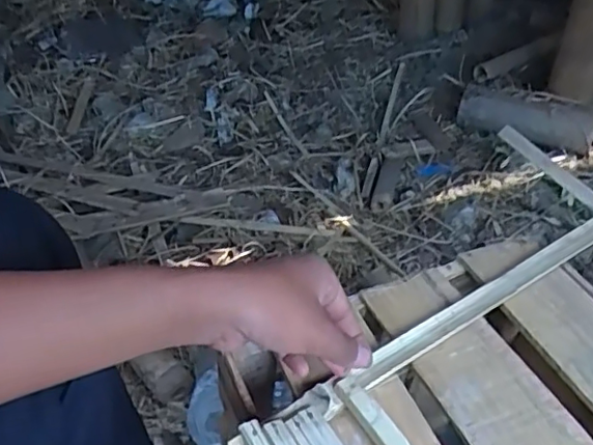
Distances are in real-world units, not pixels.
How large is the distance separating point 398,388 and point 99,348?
0.27m

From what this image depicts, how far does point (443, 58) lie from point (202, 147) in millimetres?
598

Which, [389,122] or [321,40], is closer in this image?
[389,122]

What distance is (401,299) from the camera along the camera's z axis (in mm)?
596

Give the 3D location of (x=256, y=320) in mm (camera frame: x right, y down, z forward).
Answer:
(-25, 62, 394)

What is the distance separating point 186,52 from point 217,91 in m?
0.18

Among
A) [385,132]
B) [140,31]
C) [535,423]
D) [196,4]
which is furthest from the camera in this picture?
[196,4]

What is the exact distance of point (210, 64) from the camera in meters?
1.48

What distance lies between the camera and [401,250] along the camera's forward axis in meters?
1.08

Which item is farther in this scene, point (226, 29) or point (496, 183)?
point (226, 29)

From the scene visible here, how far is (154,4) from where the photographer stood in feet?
5.29

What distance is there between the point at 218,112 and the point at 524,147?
64.5 cm

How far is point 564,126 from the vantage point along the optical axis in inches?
46.90

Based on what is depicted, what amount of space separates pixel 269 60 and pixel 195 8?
10.50 inches

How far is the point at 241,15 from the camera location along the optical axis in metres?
1.66

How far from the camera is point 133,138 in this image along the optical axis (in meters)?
1.29

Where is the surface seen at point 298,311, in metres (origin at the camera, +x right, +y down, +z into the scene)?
(0.001, 0.057, 0.399)

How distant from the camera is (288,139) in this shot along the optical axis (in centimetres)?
130.7

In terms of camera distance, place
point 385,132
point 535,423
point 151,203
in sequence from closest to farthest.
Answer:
point 535,423 < point 151,203 < point 385,132

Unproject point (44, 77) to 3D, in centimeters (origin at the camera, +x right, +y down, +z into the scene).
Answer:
(-56.6, -32.5, 137.9)

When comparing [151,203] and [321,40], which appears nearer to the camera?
[151,203]

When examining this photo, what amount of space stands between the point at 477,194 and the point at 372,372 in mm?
714

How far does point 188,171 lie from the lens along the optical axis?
1209mm
